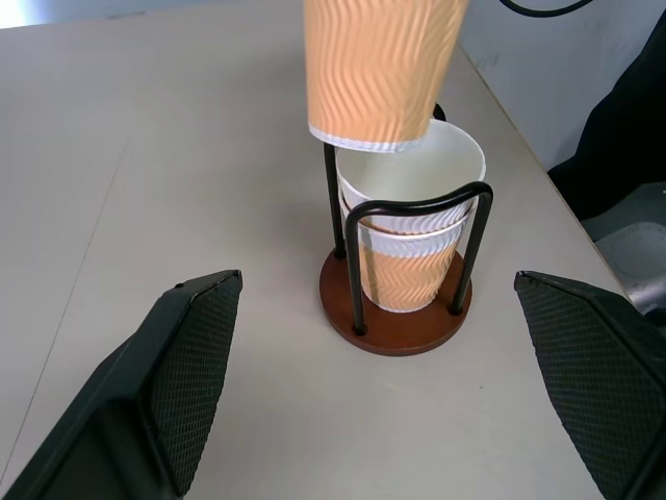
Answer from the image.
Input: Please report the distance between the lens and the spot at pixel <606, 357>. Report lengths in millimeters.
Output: about 71mm
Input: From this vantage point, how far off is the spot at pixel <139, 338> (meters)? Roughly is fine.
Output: about 0.07m
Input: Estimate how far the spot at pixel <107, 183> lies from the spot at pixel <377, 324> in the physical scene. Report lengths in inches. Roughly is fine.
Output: about 11in
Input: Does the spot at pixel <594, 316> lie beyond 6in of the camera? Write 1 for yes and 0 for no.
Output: 0
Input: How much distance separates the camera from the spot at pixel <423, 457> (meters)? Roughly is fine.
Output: about 0.23m
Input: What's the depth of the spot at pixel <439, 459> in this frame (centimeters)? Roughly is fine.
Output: about 23cm
